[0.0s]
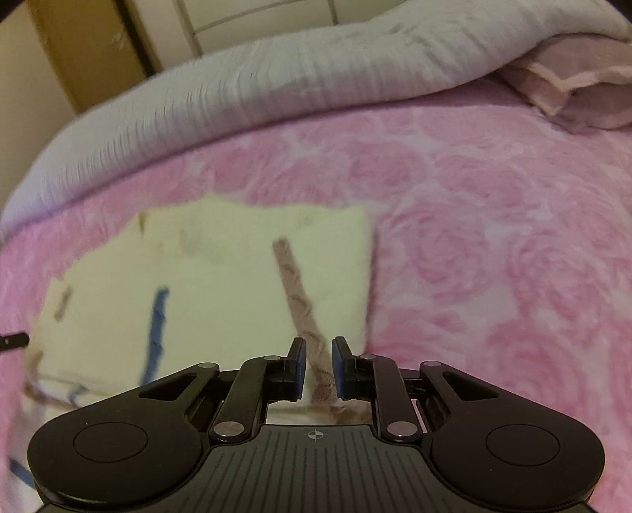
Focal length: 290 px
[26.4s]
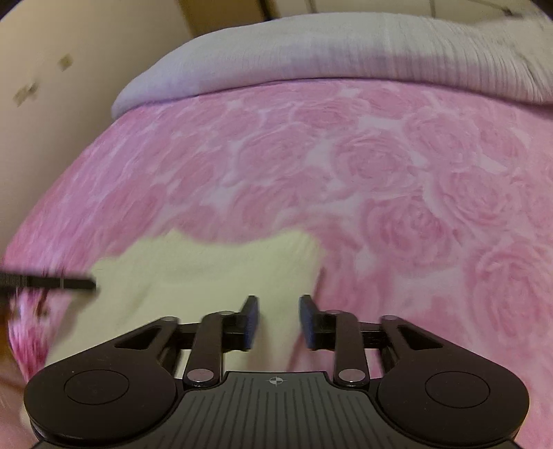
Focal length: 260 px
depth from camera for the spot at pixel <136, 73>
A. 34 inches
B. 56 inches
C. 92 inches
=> B
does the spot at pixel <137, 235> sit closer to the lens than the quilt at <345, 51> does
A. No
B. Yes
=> B
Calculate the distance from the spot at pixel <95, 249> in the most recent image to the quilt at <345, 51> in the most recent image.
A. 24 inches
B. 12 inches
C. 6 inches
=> A
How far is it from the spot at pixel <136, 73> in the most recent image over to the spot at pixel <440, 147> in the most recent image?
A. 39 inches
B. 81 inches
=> B
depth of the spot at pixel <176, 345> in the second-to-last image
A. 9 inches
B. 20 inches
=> A
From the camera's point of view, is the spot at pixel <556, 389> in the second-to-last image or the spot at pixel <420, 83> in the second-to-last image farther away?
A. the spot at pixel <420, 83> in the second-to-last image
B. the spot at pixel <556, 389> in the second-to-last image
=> A
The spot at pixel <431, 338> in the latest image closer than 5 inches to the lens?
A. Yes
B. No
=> A
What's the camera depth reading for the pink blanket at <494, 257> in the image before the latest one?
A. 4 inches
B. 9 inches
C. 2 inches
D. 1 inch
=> B
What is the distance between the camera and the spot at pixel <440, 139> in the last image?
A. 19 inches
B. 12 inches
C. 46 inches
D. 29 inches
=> B
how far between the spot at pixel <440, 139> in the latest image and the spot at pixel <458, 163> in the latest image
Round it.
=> 2 inches.
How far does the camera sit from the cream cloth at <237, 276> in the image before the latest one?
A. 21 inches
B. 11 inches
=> B
